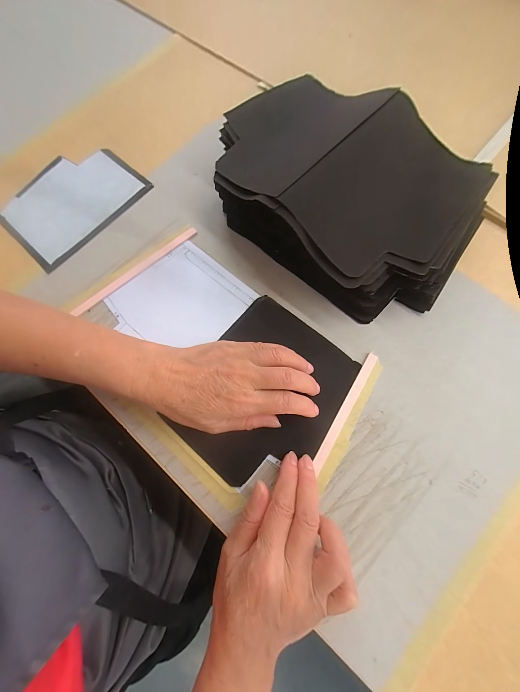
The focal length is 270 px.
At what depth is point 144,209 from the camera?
34.8cm

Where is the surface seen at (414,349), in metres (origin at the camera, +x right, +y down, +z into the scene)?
(0.165, 0.004, 0.285)

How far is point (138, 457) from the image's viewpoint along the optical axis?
1.121 feet

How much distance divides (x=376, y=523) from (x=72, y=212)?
49.0 centimetres

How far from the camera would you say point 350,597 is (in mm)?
197

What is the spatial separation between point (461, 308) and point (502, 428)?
12.7 cm

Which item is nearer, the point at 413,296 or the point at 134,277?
the point at 413,296

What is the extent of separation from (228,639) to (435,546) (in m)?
0.187

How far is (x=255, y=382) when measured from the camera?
23.3cm

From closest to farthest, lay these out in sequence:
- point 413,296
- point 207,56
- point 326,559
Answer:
1. point 326,559
2. point 413,296
3. point 207,56

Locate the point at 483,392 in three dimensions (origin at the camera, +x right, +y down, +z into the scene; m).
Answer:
(0.228, 0.047, 0.273)

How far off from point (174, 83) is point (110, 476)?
0.564 meters

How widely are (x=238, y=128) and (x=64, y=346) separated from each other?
0.963 feet

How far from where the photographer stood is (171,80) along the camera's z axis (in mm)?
405

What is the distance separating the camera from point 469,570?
0.234m

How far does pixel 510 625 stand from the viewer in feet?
0.727

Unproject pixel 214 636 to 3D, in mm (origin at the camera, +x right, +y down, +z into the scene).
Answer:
(-35, 221, 203)

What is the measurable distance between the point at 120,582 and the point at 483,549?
328 mm

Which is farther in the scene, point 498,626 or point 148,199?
point 148,199

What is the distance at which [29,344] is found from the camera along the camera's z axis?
21.9 centimetres

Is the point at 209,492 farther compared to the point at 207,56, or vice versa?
the point at 207,56

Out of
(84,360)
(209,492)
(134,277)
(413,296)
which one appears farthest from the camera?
(134,277)

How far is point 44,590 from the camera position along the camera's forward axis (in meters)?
0.179
